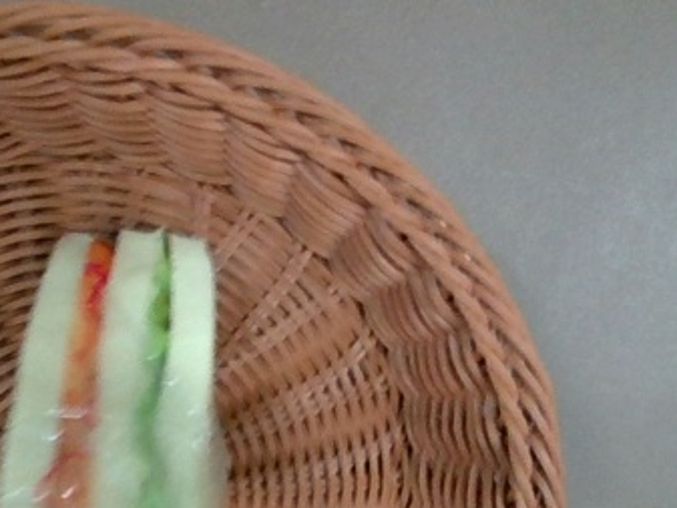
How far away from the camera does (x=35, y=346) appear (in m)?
0.19

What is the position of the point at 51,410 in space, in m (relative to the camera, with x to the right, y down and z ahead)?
(-0.069, 0.038, 0.182)

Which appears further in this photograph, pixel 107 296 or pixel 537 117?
pixel 537 117

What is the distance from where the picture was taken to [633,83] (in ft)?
0.86

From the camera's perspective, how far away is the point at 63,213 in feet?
0.78

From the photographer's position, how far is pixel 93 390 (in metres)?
0.18

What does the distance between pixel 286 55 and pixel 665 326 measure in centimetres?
15.8

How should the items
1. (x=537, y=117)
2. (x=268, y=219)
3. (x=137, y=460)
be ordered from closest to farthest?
(x=137, y=460)
(x=268, y=219)
(x=537, y=117)

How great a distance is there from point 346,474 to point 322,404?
0.03 m

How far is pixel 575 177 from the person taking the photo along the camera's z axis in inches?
10.43

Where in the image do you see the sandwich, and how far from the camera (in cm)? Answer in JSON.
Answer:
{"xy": [105, 490], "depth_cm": 17.8}

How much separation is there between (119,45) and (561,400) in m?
0.18

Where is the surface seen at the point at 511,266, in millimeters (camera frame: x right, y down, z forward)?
(58, 4, 266)

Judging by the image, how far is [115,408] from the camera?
18.4 centimetres

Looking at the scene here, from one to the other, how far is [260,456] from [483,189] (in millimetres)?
114

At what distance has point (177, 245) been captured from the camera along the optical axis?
22.0 cm

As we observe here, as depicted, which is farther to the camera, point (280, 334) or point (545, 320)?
point (545, 320)

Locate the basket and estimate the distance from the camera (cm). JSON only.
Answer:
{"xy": [444, 350], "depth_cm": 22.2}

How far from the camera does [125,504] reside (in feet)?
0.59
